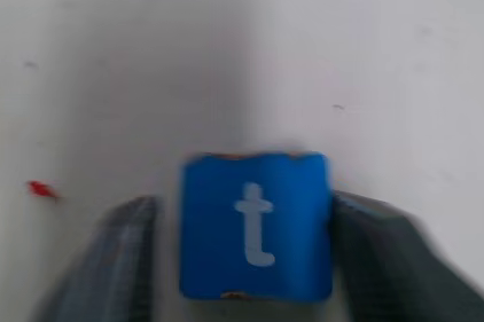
Q: narrower than 0.5in, the blue letter block at (256,210)?
[a] No [b] Yes
A: a
